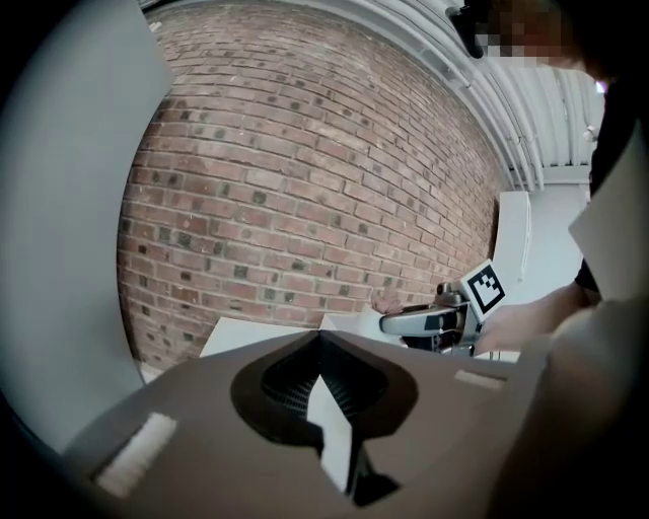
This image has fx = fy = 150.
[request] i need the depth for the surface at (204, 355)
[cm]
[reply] 27.6
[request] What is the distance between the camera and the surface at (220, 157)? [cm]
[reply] 36.4
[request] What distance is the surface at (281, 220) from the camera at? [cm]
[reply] 45.3
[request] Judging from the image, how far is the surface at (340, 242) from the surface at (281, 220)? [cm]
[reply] 20.8
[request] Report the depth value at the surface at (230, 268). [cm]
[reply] 43.2
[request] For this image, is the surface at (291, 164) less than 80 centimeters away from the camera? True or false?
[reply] true
